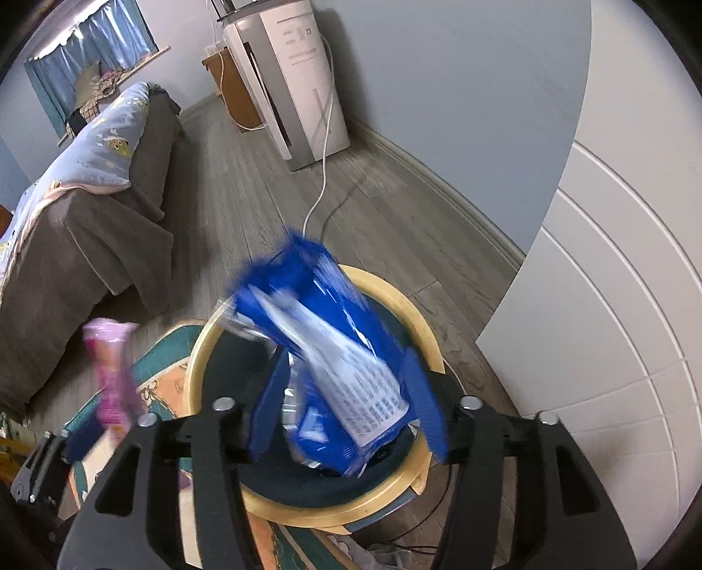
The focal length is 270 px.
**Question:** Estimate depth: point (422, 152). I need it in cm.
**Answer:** 59.9 cm

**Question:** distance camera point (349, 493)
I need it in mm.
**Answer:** 180 mm

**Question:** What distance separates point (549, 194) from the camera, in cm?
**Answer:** 31.3 cm

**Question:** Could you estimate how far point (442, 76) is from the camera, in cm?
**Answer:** 36.5 cm

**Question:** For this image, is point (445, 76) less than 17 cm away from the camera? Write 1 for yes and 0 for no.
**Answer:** 0

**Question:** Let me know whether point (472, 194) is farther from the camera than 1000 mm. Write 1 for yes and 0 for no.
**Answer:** 0

